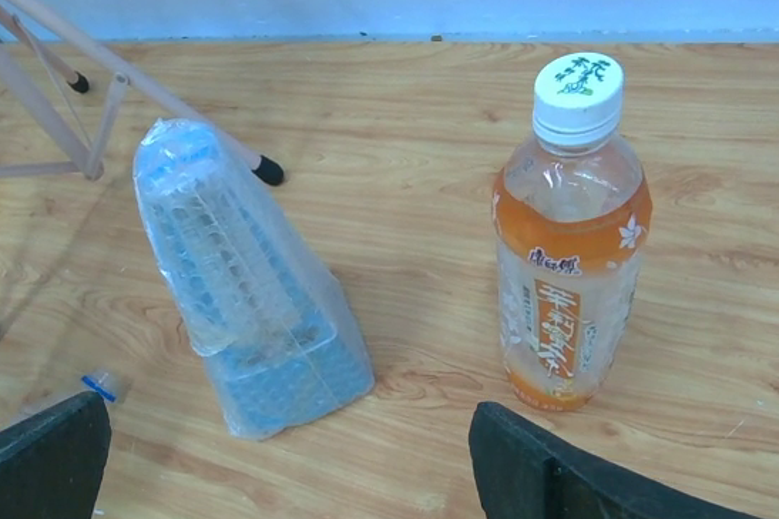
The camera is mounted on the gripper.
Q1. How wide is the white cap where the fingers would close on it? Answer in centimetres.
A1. 2.9 centimeters

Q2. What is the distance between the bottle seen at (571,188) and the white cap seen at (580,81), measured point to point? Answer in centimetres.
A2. 4.0 centimeters

